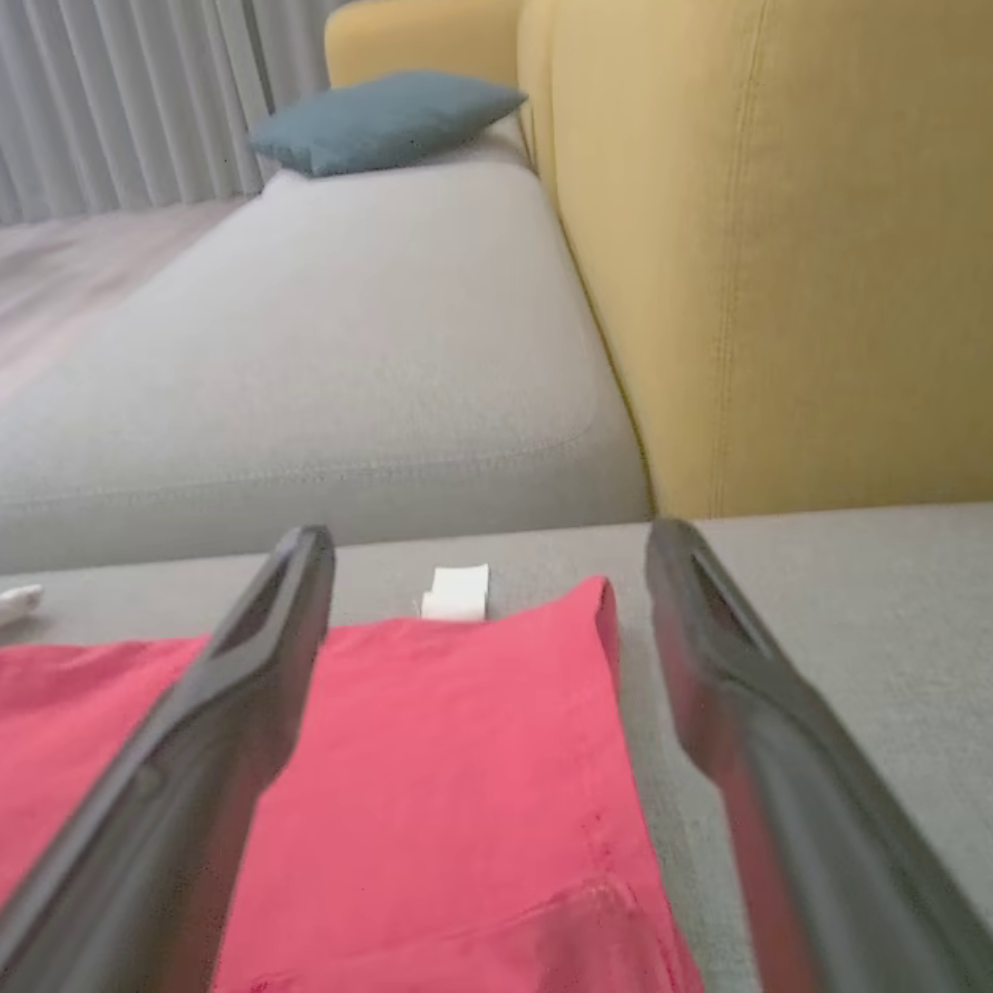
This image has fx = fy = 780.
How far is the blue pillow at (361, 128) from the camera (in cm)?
162.6
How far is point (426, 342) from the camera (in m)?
0.647
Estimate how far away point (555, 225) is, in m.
1.068
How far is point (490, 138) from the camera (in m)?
1.747
